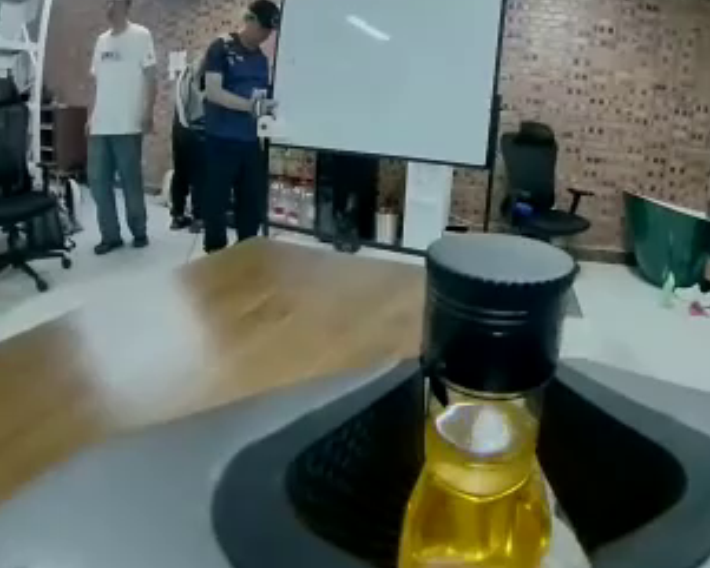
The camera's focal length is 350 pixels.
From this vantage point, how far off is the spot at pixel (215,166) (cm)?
209.5 centimeters.
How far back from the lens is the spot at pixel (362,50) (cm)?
143.8 centimeters.
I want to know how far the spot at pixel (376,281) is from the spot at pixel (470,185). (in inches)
101.0 inches.
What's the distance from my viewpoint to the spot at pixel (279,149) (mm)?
2971 millimeters.
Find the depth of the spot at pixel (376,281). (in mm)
552 millimeters.
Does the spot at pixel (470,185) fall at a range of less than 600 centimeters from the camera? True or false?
True.
